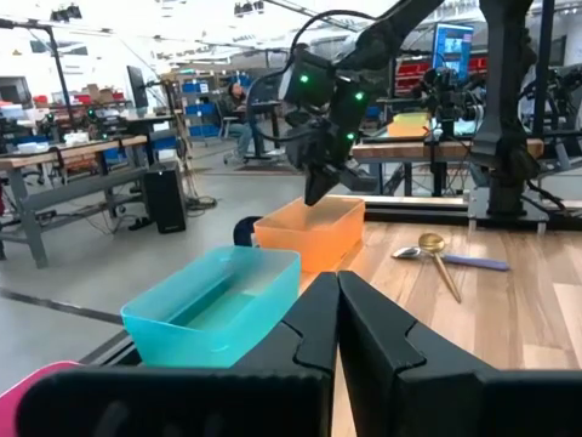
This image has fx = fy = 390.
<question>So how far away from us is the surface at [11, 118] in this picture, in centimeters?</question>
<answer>373.3 cm</answer>
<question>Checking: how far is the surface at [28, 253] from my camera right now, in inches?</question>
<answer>137.6 in</answer>
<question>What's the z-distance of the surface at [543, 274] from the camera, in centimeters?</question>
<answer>50.3 cm</answer>
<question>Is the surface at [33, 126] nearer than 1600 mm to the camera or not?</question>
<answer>no</answer>
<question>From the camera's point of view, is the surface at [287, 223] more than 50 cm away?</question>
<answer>yes</answer>
